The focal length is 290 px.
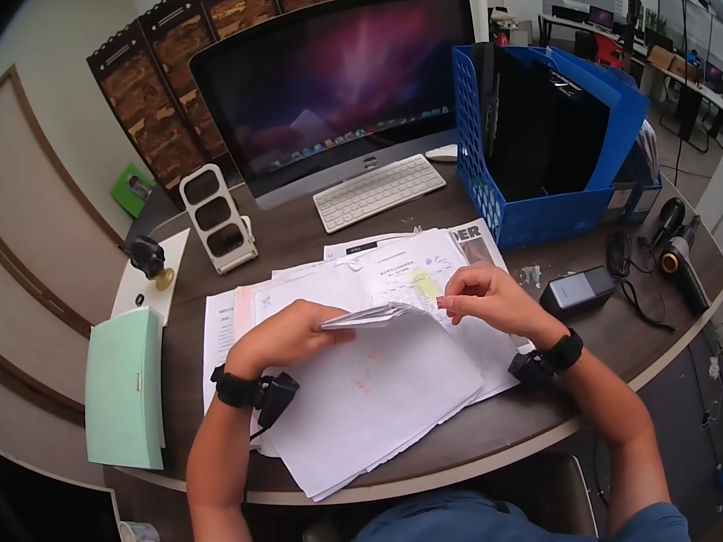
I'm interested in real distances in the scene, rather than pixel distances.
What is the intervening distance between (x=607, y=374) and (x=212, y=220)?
728 mm

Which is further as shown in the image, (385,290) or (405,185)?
(405,185)

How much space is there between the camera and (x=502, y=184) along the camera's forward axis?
0.558 m

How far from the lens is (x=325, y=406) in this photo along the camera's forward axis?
1.181 feet

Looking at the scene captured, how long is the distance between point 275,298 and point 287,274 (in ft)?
0.169

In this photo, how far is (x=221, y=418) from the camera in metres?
0.265

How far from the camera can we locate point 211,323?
520 mm

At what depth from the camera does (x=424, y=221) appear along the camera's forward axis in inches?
22.38

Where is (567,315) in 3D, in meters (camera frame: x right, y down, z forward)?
(0.337, 0.075, 0.392)

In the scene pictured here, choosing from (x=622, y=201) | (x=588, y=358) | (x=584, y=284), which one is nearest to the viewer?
(x=588, y=358)

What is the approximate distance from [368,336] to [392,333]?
3.1 centimetres

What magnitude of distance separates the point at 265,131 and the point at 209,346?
0.645 meters

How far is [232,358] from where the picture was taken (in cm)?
28.8

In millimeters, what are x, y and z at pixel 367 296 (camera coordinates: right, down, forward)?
(10, 38, 449)

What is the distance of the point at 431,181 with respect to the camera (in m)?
0.608

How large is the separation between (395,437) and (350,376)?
10.1 centimetres

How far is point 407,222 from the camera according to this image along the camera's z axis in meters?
0.573

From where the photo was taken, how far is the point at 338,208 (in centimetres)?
61.8

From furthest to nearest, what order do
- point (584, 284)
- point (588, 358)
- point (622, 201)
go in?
1. point (622, 201)
2. point (584, 284)
3. point (588, 358)

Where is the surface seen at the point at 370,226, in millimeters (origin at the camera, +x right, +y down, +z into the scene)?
(17, -90, 584)

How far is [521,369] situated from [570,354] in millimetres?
64

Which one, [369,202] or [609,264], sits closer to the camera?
[609,264]

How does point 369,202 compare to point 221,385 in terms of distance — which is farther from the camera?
point 369,202
